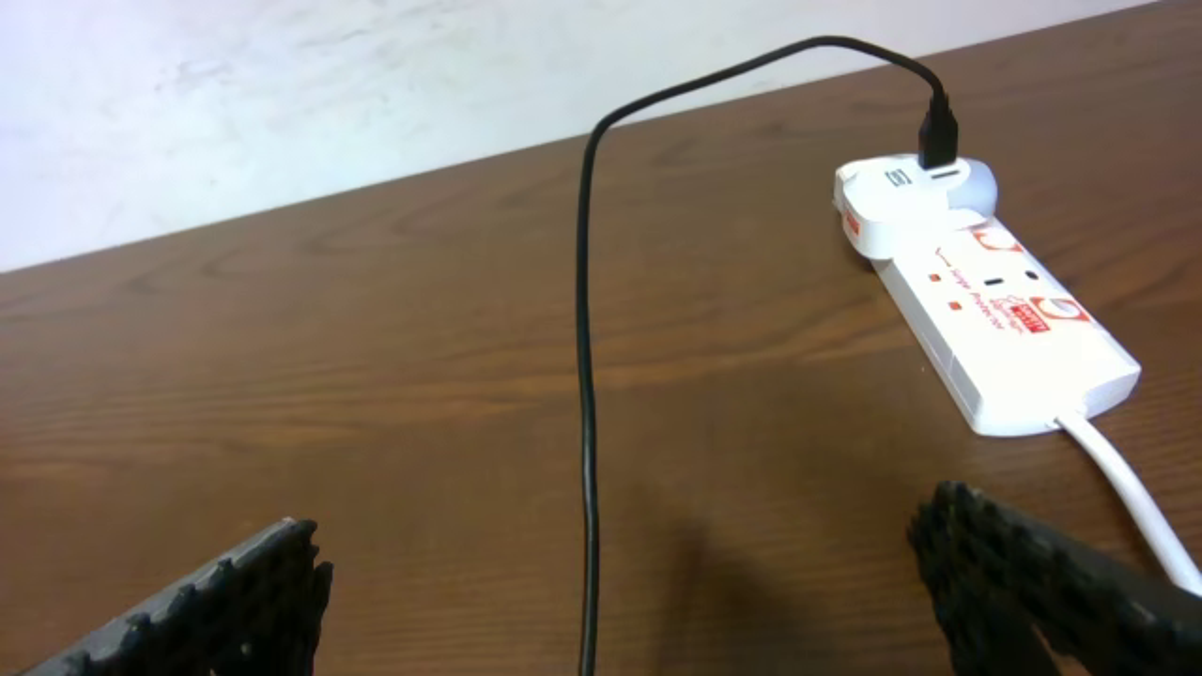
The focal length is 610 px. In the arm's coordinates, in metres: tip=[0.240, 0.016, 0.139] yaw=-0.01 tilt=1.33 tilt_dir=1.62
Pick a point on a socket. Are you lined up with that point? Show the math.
Socket: at (977, 310)
Spot straight below the gripper: below the picture
Offset right in the picture ≈ 0.150 m
Offset up in the picture ≈ 0.170 m
Picture right, in the arm's axes = (cos(yaw), sin(yaw)) = (cos(-0.01), sin(-0.01)) = (1.000, -0.010)
Picture up, in the arm's axes = (-sin(yaw), cos(yaw)) = (0.010, 1.000)
Move = offset right * picture right + offset up * picture up = 0.150 * (1.000, -0.010) + 0.170 * (0.010, 1.000) = (0.152, 0.169) m
Target = tip + move = (0.240, 0.016) + (0.152, 0.169) = (0.392, 0.185) m
Distance to move = sqrt(0.152^2 + 0.169^2) = 0.227 m
Lined up (within 0.02 m)? 0.227 >= 0.02, so no
